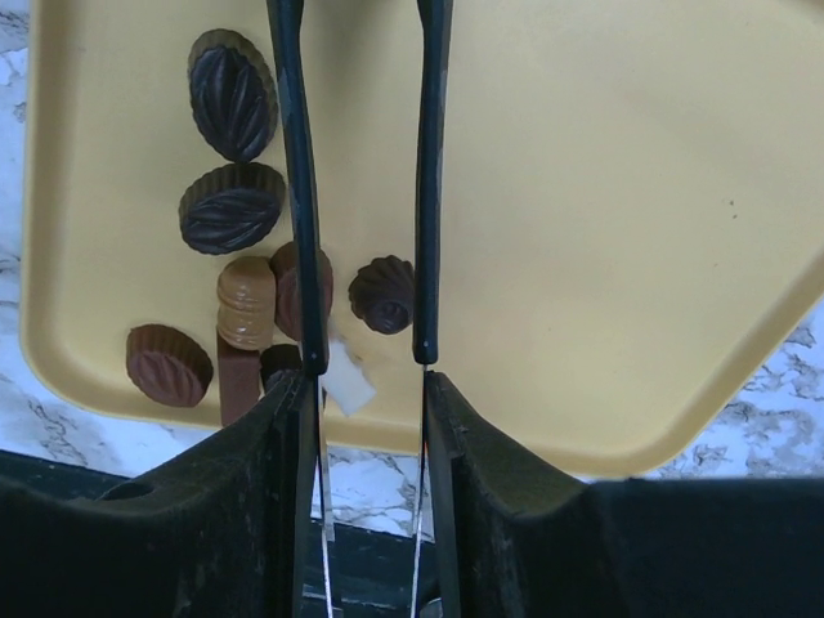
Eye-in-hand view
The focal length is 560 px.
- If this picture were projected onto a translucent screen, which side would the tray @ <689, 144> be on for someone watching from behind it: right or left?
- left
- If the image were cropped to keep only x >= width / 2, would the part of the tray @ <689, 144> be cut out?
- no
